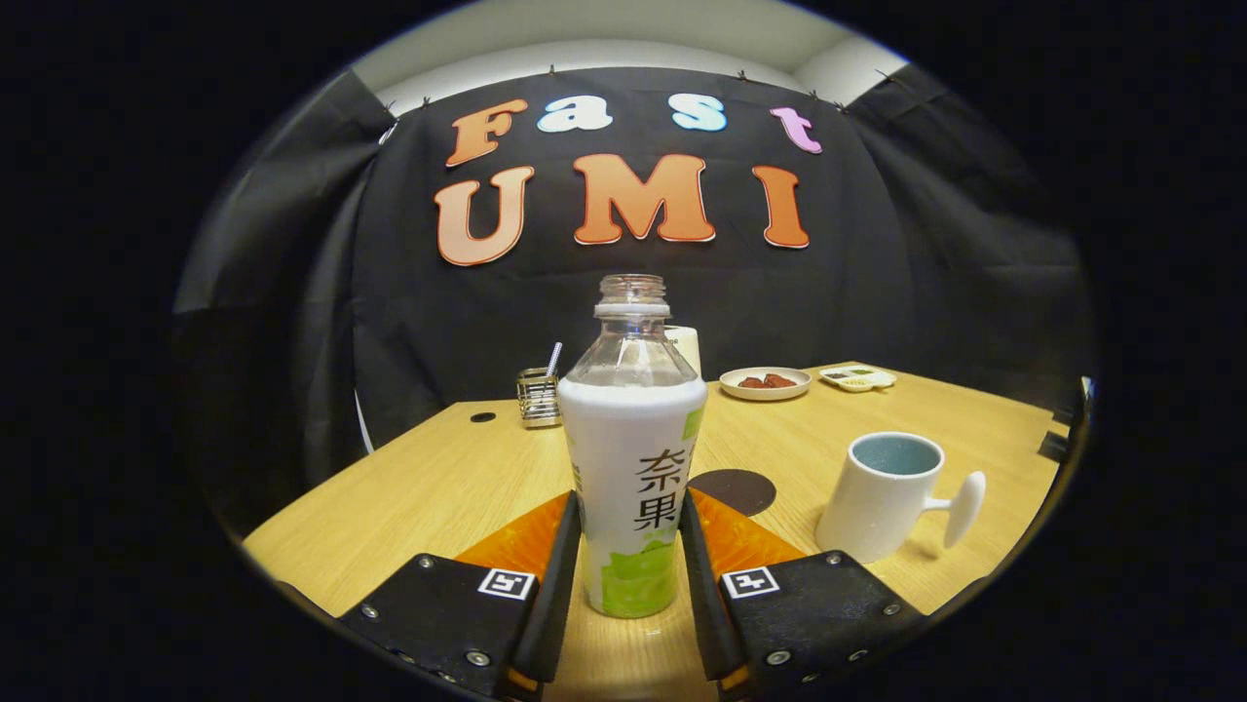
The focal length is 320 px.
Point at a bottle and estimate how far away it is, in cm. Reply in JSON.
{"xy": [634, 388], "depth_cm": 9.7}
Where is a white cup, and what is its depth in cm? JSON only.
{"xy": [682, 334], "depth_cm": 43.8}
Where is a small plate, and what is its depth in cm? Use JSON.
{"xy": [751, 393], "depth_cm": 54.4}
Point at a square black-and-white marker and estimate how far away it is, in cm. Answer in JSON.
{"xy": [751, 581], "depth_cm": 6.2}
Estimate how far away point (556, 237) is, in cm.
69.5
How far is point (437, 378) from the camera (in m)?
0.726
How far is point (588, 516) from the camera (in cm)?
11.5
